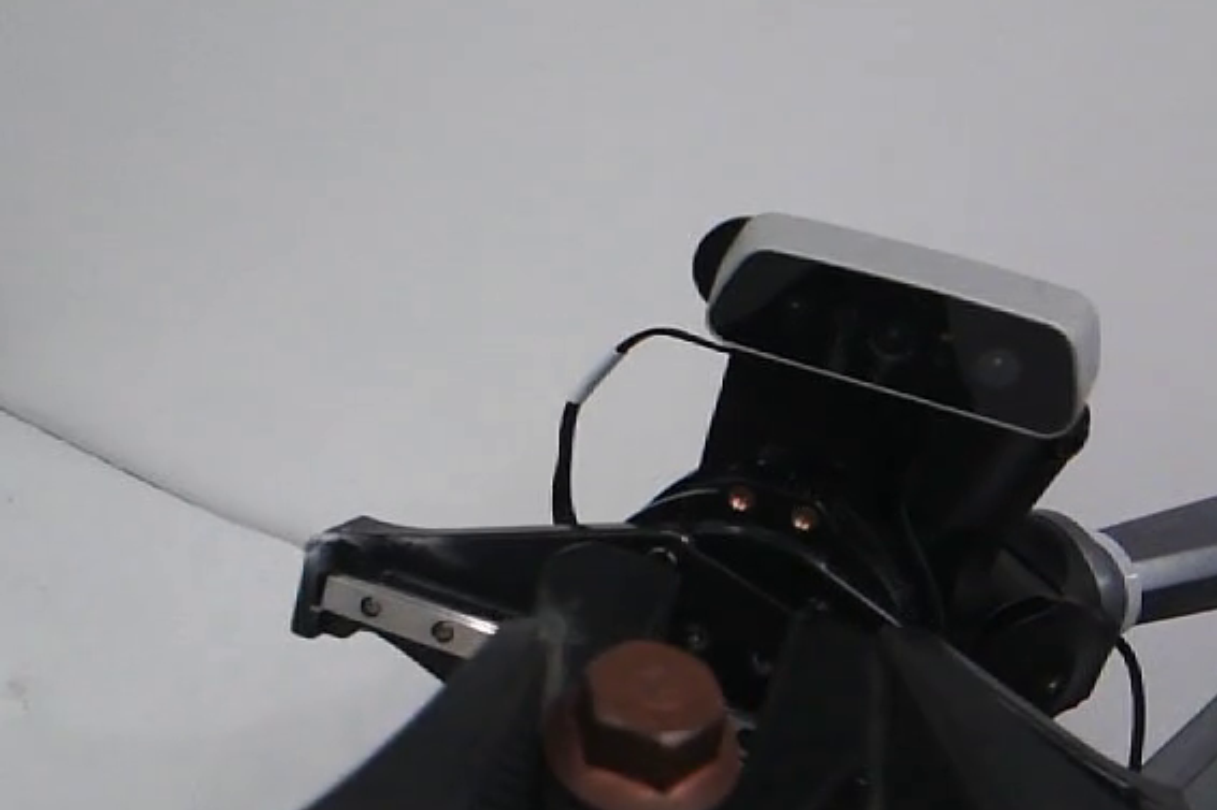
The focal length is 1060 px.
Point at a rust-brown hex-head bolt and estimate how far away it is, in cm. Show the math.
Position in the image: (641, 746)
Edge pixels: (585, 675), (714, 804)
Span in pixels = sqrt((714 - 585)**2 + (804 - 675)**2) = 182 px
Physical span ~ 1.8 cm
Depth = focal length * physical span / span in pixels = 1060 * 1.8 / 182 = 10.5 cm
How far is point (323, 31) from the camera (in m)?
0.58
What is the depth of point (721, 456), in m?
0.23
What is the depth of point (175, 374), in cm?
68.3
